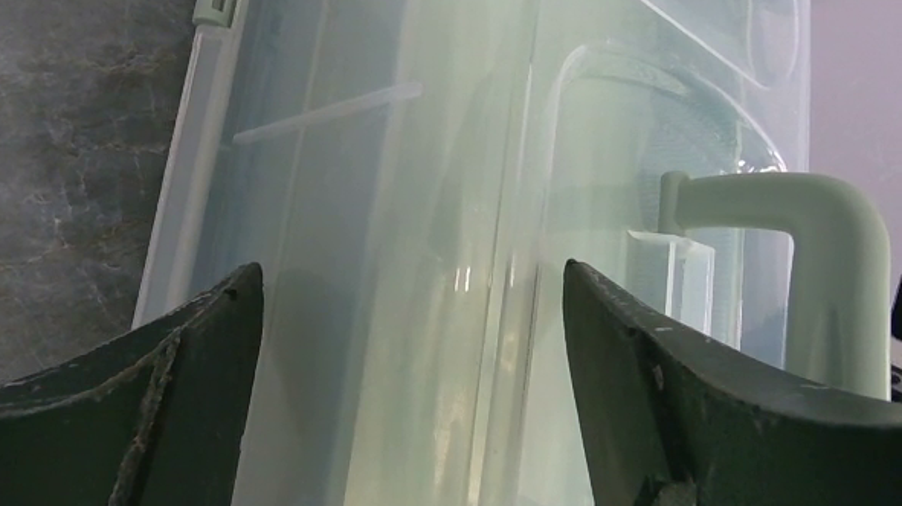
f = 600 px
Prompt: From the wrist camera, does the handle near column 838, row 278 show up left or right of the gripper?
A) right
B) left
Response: A)

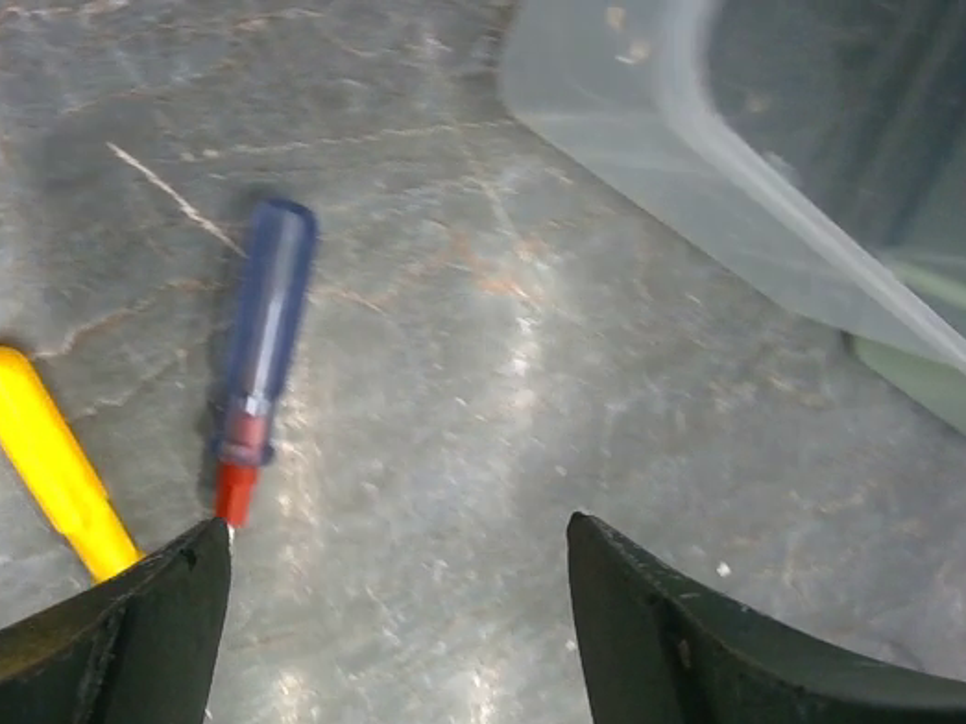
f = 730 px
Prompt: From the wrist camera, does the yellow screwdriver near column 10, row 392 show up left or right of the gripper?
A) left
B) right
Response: A)

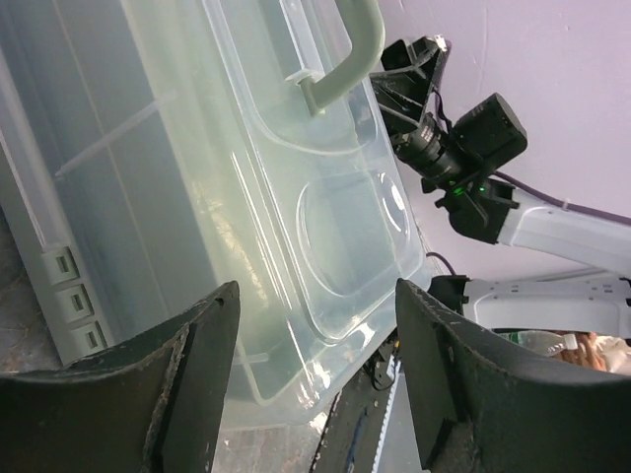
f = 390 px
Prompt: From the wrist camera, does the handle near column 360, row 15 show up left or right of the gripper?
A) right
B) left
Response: A)

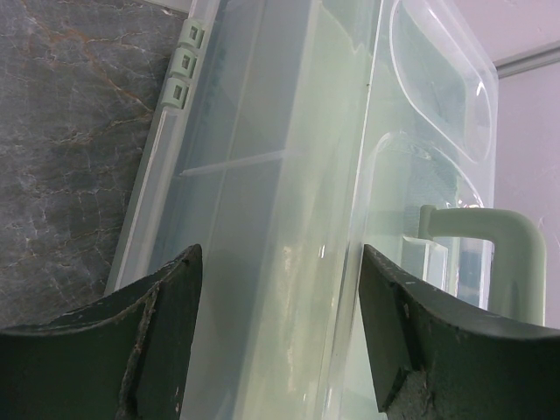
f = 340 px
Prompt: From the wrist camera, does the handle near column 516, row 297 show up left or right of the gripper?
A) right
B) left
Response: A)

